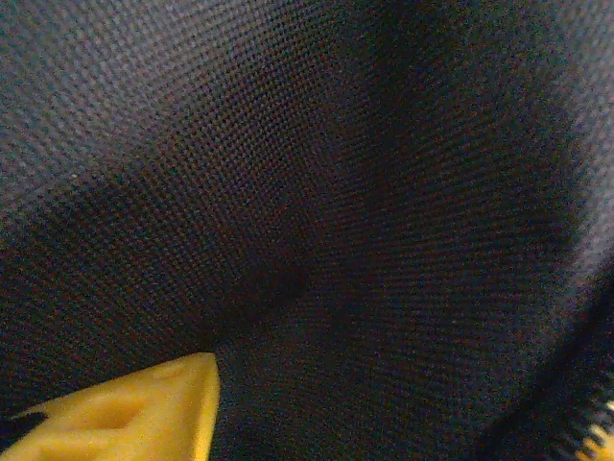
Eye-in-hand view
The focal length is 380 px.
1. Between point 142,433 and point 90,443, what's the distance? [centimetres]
About 0.8 centimetres apart.
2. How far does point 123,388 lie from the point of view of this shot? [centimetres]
Close to 7.3 centimetres.
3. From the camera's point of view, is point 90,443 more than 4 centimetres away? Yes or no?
Yes
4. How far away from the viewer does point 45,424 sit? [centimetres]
I'd say 6.2 centimetres.
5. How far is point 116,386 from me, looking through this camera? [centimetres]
7.4 centimetres from the camera.
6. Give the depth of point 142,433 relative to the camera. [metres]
Roughly 0.060 metres.
